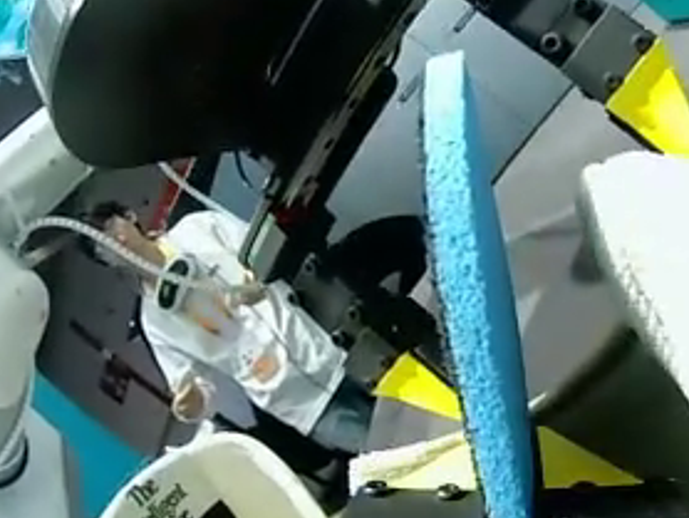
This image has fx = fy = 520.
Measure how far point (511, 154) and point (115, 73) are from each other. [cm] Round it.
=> 259 cm
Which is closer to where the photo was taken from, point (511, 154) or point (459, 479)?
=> Point (459, 479)
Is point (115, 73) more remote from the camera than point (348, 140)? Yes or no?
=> No
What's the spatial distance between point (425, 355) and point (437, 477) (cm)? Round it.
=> 6 cm
